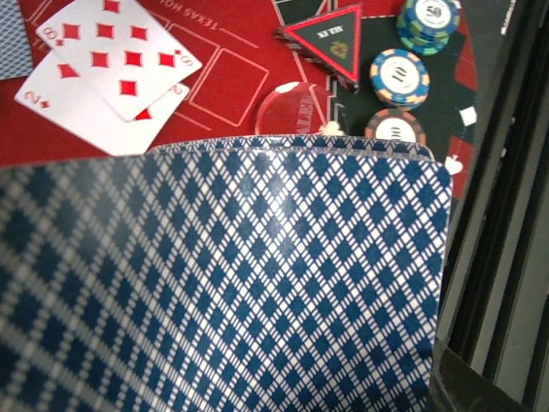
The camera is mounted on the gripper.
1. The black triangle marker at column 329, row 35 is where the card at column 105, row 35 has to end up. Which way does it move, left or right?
right
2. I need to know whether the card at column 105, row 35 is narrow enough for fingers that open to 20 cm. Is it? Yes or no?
yes
